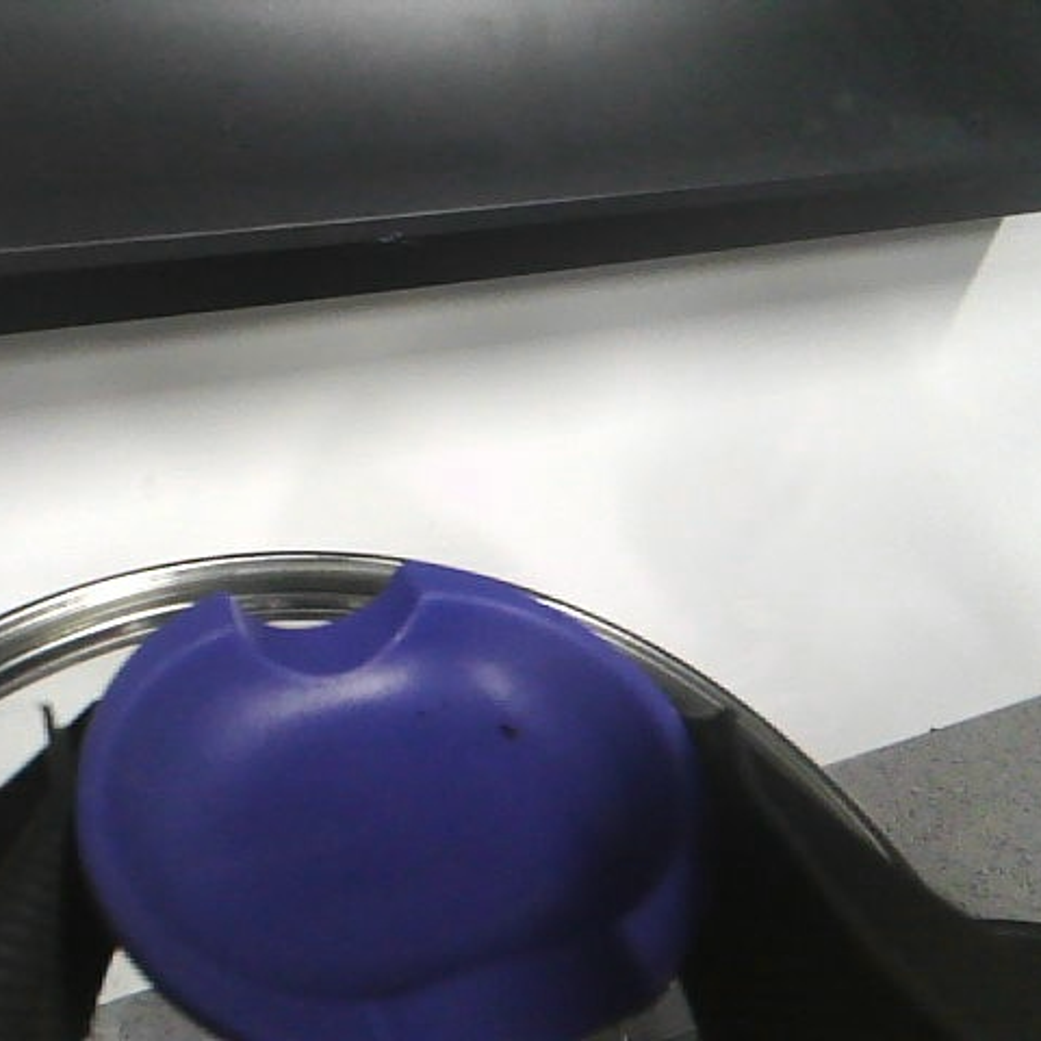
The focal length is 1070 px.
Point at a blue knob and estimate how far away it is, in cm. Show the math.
Location: (395, 823)
Edges: (79, 802), (697, 802)
Size in pixels = 697 - 79 = 618 px
Real size ~ 5.4 cm
Distance = focal length * real size / size in pixels = 1070 * 5.4 / 618 = 9.3 cm
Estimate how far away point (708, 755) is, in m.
0.100
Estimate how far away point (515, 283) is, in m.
0.378
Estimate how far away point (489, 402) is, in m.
0.392
